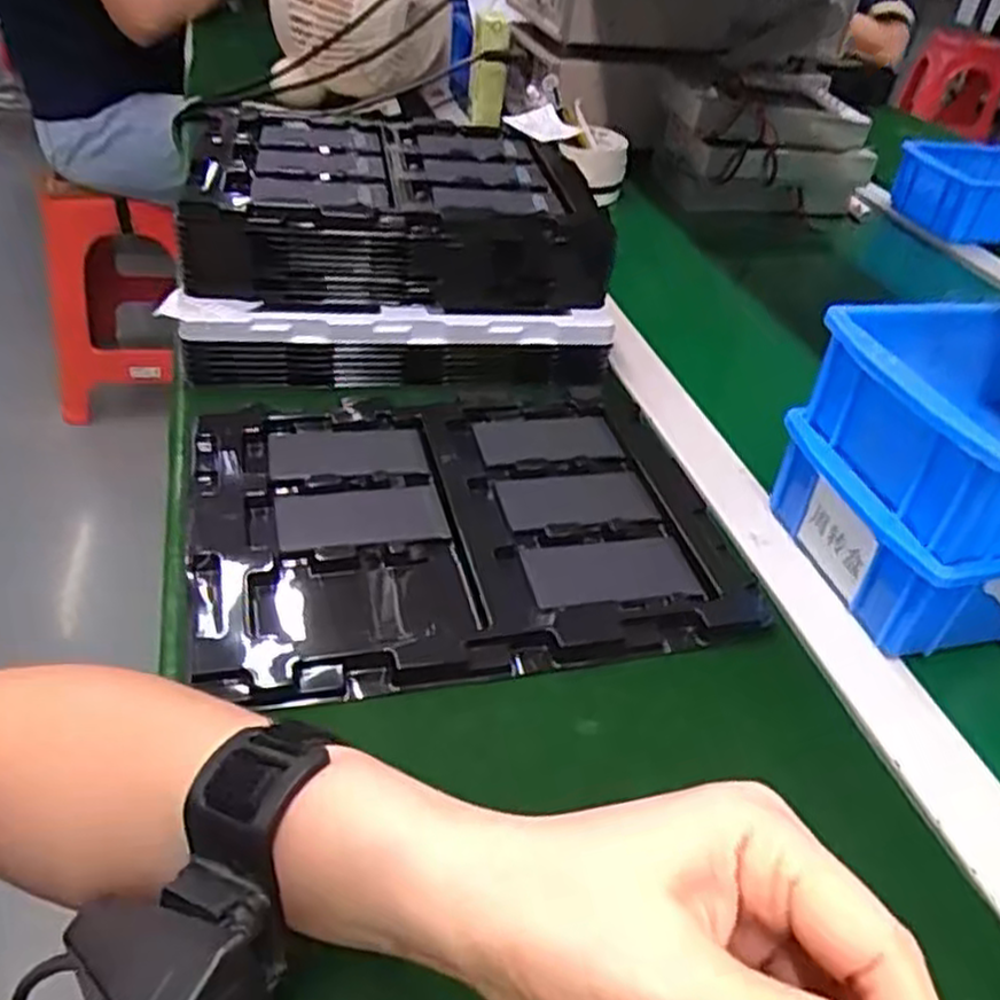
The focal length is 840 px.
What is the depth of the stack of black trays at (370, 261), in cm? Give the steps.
Edge pixels: (180, 241), (614, 255)
Real size ~ 31.3 cm
Size in the image = sqrt((614 - 180)**2 + (255 - 241)**2) = 434 px
Depth = focal length * real size / size in the image = 840 * 31.3 / 434 = 60.6 cm
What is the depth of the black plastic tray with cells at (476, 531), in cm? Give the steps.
Edge pixels: (187, 638), (769, 605)
Real size ~ 32.2 cm
Size in the image = sqrt((769 - 187)**2 + (638 - 605)**2) = 583 px
Depth = focal length * real size / size in the image = 840 * 32.2 / 583 = 46.4 cm
